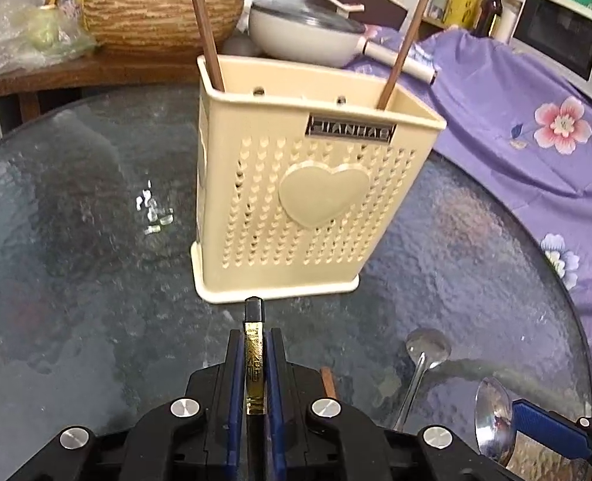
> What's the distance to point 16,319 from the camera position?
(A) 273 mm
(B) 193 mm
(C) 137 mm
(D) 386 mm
(B)
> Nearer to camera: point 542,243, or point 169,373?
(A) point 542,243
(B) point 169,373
(B)
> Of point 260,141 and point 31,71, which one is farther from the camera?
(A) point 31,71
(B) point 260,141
(A)
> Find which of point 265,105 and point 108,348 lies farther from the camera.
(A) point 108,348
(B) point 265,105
(A)
